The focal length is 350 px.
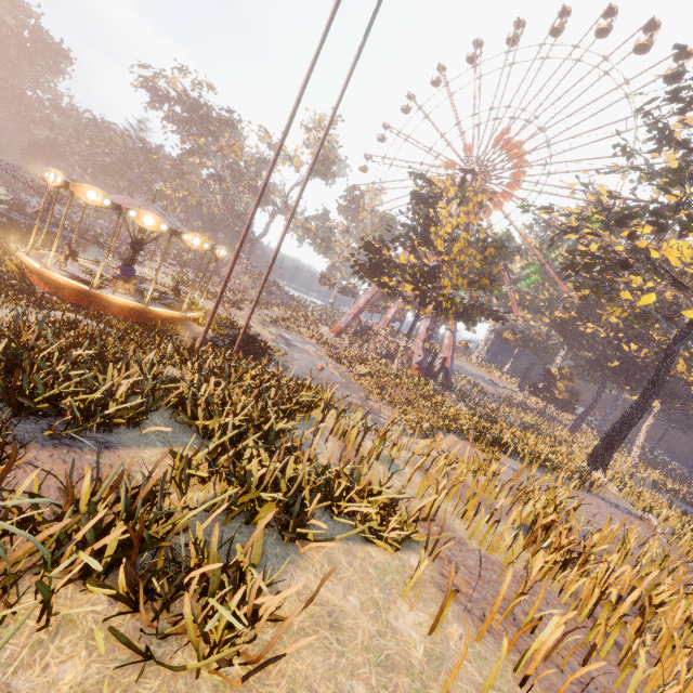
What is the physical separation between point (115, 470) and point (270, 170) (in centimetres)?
944

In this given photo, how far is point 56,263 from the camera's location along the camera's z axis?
16062mm

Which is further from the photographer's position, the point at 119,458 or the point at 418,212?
the point at 418,212

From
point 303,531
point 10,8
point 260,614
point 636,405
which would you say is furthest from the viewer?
point 10,8

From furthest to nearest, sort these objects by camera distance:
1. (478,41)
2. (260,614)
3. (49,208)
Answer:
(478,41)
(49,208)
(260,614)

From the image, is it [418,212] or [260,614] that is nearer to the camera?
[260,614]

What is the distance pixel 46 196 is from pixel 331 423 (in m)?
15.3

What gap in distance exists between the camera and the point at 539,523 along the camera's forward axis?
8984 mm

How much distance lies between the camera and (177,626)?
135 inches

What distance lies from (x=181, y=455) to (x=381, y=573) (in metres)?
3.87

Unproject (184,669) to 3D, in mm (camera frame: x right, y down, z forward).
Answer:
(-1452, 2899, 3107)

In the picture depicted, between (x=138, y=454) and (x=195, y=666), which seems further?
(x=138, y=454)

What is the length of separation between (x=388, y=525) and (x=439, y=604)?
1.40 metres

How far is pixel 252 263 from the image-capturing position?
66000mm

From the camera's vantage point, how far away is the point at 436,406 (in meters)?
24.0

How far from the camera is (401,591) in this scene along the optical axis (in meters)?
5.61

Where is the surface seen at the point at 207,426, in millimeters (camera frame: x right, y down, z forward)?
(-3176, 1817, 7910)

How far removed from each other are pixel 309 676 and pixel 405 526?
358 cm

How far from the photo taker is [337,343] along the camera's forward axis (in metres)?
43.6

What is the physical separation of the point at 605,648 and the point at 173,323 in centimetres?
1829

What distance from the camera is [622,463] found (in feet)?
145

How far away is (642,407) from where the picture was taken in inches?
908

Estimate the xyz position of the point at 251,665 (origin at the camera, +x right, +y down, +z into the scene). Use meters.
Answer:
(-1.00, 3.35, 3.64)
